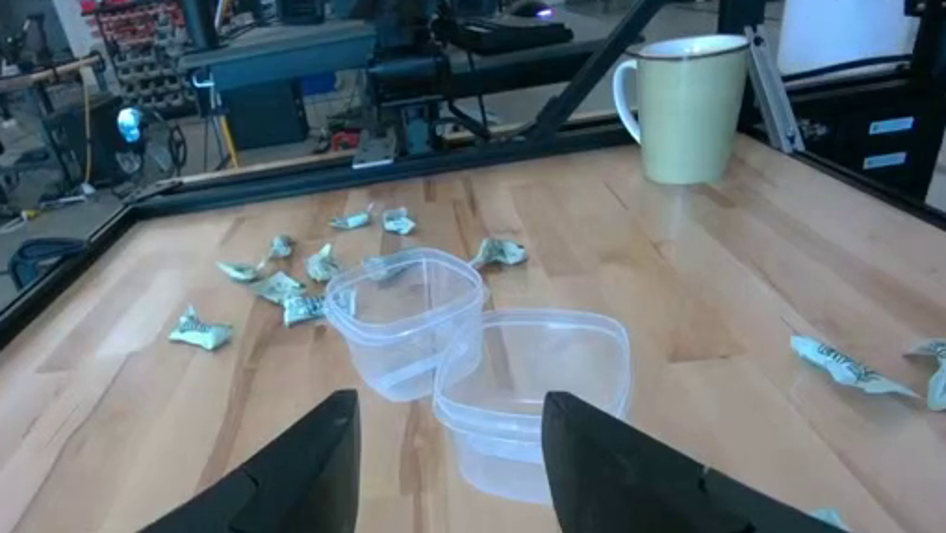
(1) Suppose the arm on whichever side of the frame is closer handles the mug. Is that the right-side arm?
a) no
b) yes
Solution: b
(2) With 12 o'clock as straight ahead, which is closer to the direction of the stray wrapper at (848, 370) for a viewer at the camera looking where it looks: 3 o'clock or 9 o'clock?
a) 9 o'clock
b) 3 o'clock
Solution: b
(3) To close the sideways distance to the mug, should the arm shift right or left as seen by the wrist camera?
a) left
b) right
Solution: b
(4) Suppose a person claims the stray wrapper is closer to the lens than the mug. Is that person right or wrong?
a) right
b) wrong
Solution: a
